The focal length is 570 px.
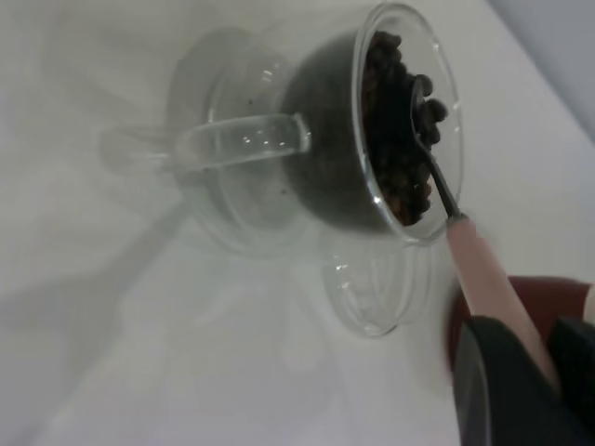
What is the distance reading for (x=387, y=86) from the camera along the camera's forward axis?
8.78 inches

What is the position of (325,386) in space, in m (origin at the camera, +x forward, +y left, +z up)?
(0.295, -0.011, -0.081)

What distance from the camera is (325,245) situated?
30.2 cm

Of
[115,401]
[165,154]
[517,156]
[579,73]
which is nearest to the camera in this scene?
[115,401]

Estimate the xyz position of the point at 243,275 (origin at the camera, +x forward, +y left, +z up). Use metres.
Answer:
(0.253, 0.027, -0.020)

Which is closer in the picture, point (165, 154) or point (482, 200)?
point (165, 154)

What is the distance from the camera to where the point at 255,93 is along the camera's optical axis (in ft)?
0.873

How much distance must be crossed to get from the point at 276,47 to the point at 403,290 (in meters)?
0.170

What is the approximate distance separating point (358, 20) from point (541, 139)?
0.377 metres

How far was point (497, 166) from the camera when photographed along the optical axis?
0.520 meters

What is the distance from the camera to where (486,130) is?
1.661ft

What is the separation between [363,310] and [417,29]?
0.160 meters

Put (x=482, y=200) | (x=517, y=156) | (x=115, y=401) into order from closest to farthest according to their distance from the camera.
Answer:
1. (x=115, y=401)
2. (x=482, y=200)
3. (x=517, y=156)

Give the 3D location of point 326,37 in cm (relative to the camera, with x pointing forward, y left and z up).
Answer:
(31.9, -1.3, 10.7)

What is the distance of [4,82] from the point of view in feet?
0.578

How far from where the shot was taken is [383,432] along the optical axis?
0.335m

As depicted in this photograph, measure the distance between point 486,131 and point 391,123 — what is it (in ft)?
1.027

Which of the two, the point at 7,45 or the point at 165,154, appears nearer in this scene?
the point at 7,45

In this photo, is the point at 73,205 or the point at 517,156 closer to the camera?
the point at 73,205

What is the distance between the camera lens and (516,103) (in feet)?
1.906

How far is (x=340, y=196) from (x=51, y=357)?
0.109 m

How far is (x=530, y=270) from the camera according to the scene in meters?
0.568

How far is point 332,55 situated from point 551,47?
0.530 m
